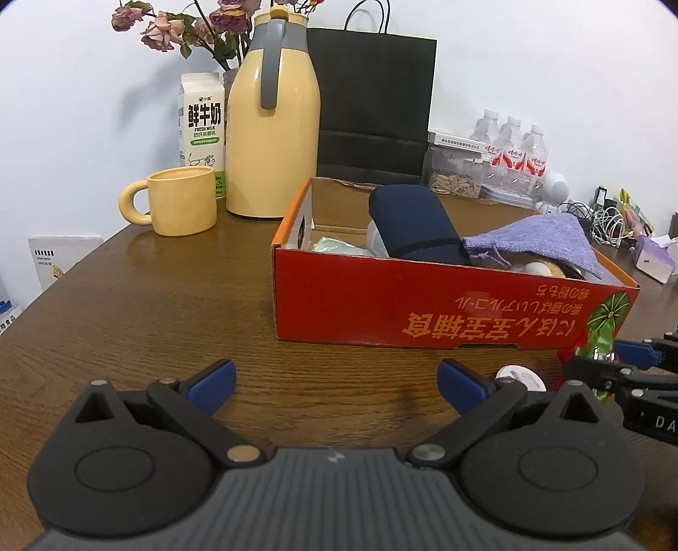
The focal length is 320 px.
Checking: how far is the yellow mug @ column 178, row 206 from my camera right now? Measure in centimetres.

34.7 centimetres

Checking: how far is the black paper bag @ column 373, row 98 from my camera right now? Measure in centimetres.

47.9 centimetres

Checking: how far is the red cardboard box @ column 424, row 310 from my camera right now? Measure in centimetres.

19.8 centimetres

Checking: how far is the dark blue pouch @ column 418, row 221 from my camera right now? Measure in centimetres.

24.7 centimetres

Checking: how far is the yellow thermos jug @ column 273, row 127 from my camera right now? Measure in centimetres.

37.3 centimetres

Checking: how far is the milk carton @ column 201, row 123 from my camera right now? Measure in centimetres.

44.1 centimetres

